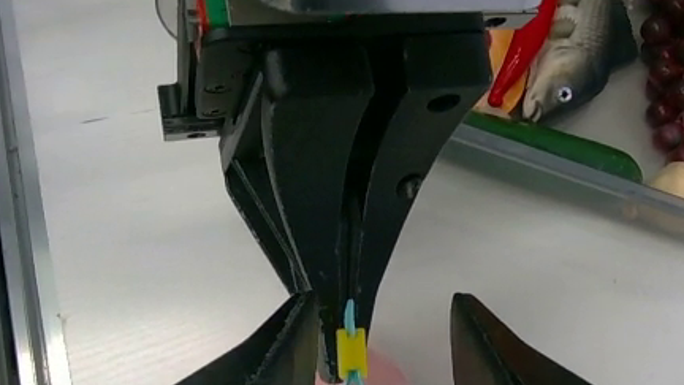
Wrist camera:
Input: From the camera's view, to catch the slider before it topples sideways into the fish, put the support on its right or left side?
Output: right
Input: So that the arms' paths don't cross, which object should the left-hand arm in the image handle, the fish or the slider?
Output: the slider
